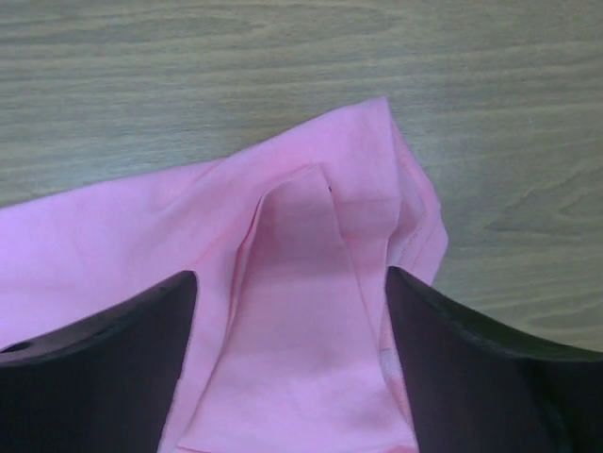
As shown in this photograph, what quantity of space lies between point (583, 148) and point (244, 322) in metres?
0.20

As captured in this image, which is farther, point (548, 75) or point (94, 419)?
point (548, 75)

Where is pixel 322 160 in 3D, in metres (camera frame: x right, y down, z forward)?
(0.010, -0.034, 0.189)

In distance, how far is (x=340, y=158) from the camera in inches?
7.45

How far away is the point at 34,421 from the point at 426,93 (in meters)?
0.19

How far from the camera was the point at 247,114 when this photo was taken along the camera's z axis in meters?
0.18

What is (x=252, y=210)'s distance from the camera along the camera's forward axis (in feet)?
0.64

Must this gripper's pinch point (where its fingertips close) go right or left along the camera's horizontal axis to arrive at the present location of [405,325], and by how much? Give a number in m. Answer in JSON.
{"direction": "right", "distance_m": 0.040}

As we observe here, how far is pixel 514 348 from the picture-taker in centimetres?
7.0

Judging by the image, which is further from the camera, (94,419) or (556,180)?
(556,180)

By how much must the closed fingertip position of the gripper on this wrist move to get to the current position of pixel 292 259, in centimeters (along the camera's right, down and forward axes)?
(-0.1, -0.3, 5.0)

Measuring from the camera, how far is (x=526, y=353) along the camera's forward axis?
65 mm

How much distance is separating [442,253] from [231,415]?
151mm

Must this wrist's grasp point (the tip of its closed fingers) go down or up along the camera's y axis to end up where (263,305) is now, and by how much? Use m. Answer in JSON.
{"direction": "down", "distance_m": 0.022}

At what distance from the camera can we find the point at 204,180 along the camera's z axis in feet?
0.62

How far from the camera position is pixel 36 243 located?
19.1 centimetres

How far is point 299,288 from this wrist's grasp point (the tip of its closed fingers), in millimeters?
55

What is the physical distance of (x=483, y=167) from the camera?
19.4 centimetres

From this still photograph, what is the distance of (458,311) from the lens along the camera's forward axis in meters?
0.10

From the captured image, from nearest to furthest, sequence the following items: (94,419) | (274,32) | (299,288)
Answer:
(94,419) → (274,32) → (299,288)

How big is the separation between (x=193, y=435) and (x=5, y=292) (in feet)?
0.43

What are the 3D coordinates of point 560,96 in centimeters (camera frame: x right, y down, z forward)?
(13.2, -6.8, 18.9)

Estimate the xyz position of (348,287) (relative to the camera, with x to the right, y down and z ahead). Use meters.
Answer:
(0.024, 0.032, 0.203)

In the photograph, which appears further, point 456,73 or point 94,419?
point 456,73

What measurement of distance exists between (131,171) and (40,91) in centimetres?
5.6

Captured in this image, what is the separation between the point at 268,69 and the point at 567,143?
0.526 ft

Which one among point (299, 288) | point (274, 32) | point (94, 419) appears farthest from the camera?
point (299, 288)
